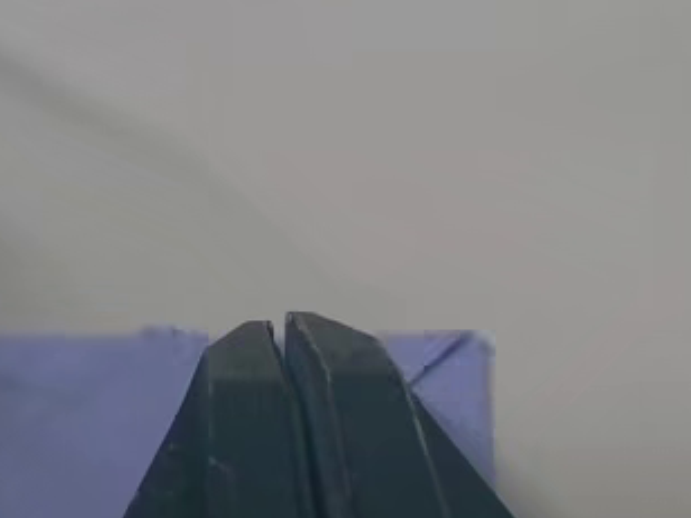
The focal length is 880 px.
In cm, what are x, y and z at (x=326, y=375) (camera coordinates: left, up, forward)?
(0.2, -1.0, 7.6)

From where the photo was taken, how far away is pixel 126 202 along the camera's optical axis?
12.3 cm

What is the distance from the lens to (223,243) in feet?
0.383

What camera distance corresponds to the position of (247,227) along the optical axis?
0.388ft

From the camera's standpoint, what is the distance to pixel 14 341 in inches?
4.30

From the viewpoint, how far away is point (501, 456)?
0.319 ft

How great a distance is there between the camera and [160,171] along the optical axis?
0.126m

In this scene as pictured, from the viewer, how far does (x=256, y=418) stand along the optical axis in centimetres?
7.2

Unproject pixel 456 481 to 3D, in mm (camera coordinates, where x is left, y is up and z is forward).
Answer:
(-9, -18, 72)

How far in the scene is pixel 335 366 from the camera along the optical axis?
0.077 metres

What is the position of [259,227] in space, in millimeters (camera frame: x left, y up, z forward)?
(12, 4, 118)

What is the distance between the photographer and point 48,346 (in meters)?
0.109
